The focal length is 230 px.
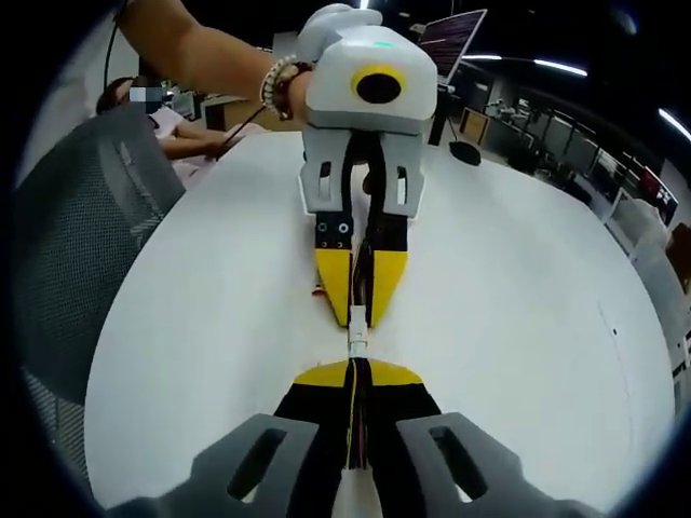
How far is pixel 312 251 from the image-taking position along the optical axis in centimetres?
18.8

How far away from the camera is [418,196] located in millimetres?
139

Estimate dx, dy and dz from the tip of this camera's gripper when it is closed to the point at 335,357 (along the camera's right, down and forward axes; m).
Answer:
(-0.022, 0.002, 0.002)

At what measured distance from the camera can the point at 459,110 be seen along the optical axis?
11.921 feet

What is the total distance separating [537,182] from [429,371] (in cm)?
68.2

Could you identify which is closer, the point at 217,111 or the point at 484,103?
the point at 217,111

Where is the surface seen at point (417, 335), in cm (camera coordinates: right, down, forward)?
(4.3, 4.8, 14.5)

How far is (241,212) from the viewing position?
218 mm

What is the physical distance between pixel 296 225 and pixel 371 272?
0.11 meters

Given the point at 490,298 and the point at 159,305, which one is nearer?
the point at 159,305

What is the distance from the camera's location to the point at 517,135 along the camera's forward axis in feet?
10.18

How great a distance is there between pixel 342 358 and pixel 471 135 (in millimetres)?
4803

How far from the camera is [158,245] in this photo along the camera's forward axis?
0.17 meters

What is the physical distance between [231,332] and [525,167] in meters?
4.80

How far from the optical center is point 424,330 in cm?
14.7

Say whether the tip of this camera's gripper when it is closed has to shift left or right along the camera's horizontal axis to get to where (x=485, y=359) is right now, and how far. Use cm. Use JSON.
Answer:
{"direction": "right", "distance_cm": 8.3}

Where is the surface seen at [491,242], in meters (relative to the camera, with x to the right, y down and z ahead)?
(0.160, -0.024, 0.229)

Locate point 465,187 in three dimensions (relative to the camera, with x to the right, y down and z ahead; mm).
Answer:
(183, -123, 325)

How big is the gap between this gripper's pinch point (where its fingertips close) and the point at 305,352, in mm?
40

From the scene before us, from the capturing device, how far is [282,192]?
0.25 metres

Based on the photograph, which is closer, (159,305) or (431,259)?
(159,305)

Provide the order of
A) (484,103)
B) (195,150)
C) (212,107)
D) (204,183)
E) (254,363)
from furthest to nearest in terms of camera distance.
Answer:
(484,103)
(212,107)
(195,150)
(204,183)
(254,363)

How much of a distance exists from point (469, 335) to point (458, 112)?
205.38 inches

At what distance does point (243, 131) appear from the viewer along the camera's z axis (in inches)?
26.58

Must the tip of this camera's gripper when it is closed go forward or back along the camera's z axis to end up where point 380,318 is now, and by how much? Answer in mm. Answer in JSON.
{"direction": "forward", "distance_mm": 24}

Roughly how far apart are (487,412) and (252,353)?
0.16 metres

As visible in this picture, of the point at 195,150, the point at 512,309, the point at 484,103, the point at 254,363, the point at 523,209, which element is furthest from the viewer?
the point at 484,103
